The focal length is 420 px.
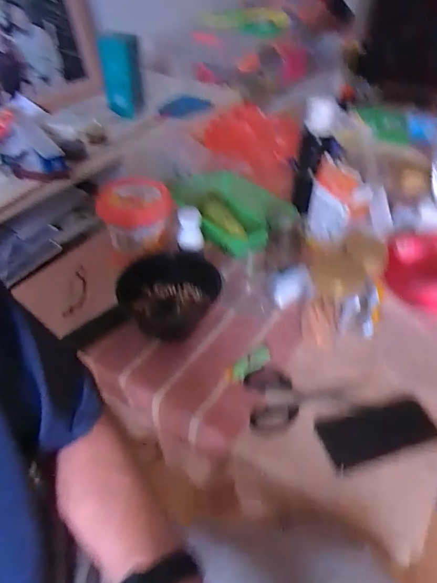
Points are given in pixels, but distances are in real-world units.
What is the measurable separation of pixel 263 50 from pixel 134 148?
0.711 metres

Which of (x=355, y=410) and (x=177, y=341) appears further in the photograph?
(x=177, y=341)

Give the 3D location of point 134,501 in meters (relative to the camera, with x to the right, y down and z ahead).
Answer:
(-0.069, 0.172, 0.344)

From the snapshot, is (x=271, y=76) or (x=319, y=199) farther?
(x=271, y=76)

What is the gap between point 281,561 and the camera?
419 mm

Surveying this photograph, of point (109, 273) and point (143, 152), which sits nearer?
point (109, 273)

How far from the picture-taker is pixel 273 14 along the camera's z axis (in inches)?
57.12

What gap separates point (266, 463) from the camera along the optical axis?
54.9cm

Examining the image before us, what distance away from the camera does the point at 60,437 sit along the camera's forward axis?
1.132ft

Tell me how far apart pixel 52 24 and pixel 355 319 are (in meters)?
1.074

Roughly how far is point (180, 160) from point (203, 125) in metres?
0.152

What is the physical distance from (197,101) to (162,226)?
585mm

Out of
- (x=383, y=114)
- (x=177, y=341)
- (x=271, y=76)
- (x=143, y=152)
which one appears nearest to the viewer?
(x=177, y=341)

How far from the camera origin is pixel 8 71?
41.27 inches

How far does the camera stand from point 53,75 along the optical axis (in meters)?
1.148

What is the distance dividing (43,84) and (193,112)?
403 millimetres

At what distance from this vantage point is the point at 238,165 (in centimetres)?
105.4

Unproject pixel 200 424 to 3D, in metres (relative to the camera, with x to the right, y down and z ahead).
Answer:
(-0.025, 0.186, 0.586)

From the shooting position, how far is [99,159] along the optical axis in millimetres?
956

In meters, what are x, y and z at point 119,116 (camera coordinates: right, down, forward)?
(-0.259, -0.457, 1.101)

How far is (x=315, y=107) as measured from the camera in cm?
77.3

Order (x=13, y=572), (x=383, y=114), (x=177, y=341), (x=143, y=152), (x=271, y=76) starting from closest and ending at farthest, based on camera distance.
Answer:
1. (x=13, y=572)
2. (x=177, y=341)
3. (x=143, y=152)
4. (x=383, y=114)
5. (x=271, y=76)

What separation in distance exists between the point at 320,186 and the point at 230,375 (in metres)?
0.404
